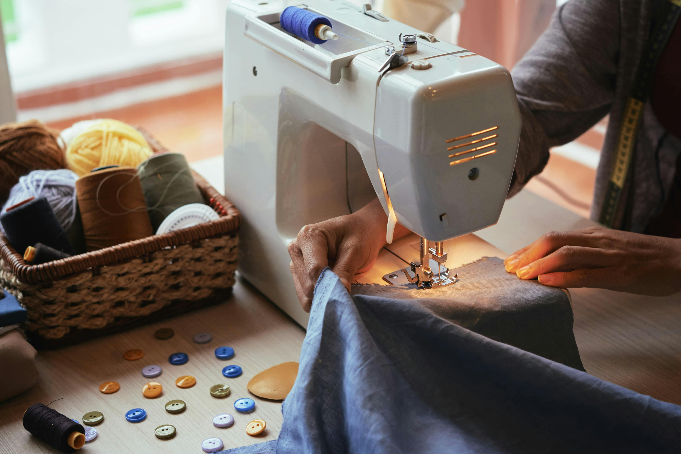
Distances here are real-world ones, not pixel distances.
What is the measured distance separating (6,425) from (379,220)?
553mm

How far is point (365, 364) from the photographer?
71 cm

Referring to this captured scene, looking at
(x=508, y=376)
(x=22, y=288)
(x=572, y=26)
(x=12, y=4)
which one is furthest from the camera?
(x=12, y=4)

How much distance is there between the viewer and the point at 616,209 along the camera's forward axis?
1.41 m

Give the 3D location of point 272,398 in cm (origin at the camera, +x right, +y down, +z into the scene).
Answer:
(-9, 22, 91)

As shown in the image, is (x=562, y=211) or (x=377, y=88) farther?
(x=562, y=211)

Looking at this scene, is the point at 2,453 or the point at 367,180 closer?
the point at 2,453

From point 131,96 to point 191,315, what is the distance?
2502 mm

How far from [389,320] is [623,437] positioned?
0.27 m

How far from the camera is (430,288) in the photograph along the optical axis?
0.90 meters

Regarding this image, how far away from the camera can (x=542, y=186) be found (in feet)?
10.5

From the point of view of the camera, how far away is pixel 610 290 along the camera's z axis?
39.6 inches

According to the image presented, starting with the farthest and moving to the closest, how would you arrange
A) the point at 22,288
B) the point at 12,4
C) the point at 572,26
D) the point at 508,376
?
1. the point at 12,4
2. the point at 572,26
3. the point at 22,288
4. the point at 508,376

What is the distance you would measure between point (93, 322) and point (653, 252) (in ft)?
2.64

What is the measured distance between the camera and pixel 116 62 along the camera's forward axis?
10.9 ft

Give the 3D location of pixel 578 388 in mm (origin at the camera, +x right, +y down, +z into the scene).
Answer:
(250, 170, 735)

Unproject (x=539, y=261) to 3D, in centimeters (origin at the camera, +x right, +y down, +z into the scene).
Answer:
(26, 4, 90)

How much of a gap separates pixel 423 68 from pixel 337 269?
0.92ft

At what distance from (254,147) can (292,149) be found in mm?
86

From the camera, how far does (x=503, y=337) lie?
84 cm

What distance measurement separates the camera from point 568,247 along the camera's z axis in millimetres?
913

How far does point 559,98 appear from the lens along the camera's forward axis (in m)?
1.19

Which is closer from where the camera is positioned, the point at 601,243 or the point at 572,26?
the point at 601,243
